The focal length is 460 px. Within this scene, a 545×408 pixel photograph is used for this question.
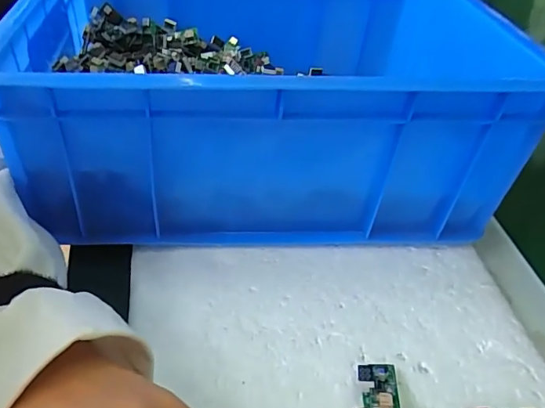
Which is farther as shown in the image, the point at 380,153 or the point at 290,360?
the point at 380,153

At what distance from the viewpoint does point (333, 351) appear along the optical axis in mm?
274

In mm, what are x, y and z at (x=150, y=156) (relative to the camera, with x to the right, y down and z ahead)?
(-77, -29, 280)

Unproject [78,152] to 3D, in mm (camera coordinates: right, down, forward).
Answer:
(-117, -31, 266)

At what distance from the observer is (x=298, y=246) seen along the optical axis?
33.0cm

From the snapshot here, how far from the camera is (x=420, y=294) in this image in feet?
1.042

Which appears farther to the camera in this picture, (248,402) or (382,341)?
(382,341)

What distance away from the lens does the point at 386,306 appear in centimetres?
30.6

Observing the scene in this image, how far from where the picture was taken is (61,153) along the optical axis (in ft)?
0.861

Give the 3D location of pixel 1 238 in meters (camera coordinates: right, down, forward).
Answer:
(-0.146, 0.019, 0.231)

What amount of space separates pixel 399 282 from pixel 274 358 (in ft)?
0.358

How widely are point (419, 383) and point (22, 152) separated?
267 mm

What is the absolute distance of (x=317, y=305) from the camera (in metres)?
0.296

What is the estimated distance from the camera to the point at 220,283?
0.987ft

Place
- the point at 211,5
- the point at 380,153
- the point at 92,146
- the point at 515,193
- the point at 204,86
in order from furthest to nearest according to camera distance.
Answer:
the point at 515,193 > the point at 211,5 > the point at 380,153 > the point at 92,146 > the point at 204,86

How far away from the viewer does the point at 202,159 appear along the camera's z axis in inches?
11.22

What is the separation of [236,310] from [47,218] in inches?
5.50

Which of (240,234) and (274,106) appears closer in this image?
(274,106)

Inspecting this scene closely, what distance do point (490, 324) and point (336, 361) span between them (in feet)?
0.353

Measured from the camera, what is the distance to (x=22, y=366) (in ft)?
0.564

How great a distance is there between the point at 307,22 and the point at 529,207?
1113 mm

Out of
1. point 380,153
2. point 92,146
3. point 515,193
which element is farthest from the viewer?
point 515,193

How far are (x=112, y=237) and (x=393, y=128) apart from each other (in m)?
0.193
